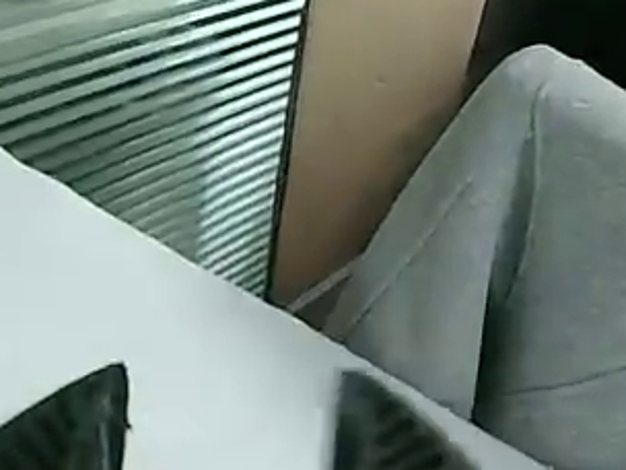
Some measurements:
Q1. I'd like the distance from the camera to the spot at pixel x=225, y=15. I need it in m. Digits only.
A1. 1.016

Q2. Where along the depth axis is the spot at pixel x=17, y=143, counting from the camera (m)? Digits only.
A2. 0.851

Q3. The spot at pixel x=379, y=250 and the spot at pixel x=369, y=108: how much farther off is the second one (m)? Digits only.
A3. 0.718

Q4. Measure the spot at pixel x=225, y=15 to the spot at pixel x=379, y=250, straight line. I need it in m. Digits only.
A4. 0.509

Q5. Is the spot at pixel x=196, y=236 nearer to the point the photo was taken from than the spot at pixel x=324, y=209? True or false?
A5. true

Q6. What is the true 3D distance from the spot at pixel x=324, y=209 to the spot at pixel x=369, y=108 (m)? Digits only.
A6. 0.155

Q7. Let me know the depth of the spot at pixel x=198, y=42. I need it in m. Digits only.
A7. 0.999

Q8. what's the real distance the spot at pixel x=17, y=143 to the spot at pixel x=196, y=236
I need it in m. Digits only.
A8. 0.347

